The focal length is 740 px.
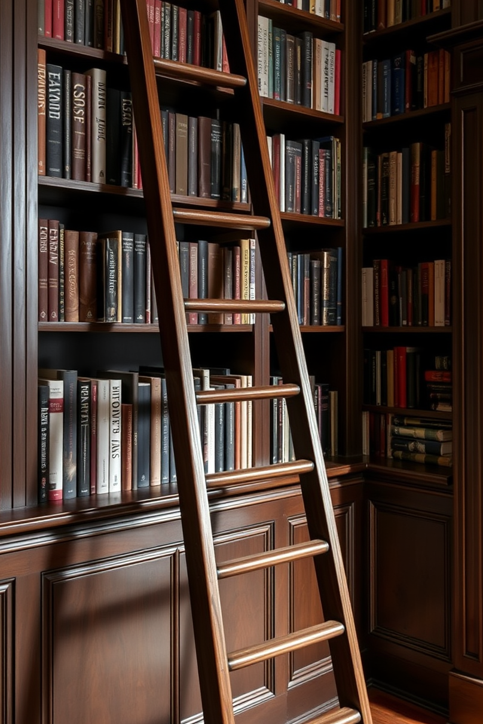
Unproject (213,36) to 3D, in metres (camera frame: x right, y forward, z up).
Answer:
(-0.09, 2.28, 1.02)

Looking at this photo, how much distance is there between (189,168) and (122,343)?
60 cm

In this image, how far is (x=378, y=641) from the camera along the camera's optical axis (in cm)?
280

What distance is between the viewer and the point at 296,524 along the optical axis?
2513mm

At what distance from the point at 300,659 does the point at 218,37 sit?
205cm

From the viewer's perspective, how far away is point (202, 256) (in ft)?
7.49

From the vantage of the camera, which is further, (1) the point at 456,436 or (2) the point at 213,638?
(1) the point at 456,436

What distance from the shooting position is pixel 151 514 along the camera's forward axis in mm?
2079

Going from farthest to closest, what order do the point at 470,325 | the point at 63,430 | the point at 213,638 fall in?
the point at 470,325, the point at 63,430, the point at 213,638

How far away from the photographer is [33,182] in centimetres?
188

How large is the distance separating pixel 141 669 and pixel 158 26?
6.05 feet

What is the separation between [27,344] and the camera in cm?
189

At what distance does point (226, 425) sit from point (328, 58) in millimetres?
1406

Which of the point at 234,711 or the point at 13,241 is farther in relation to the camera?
the point at 234,711

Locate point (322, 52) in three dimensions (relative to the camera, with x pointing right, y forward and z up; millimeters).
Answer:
(295, 2664, 1128)

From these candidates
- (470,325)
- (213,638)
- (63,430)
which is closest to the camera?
(213,638)

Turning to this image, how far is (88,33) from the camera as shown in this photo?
2025mm

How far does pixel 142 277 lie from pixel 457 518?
132cm

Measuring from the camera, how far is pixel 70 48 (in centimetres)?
195

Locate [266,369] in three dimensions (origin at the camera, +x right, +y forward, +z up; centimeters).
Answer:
(8, 246, -2)

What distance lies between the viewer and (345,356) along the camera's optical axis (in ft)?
9.14

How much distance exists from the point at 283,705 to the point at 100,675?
2.47 ft

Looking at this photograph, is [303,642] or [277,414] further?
[277,414]
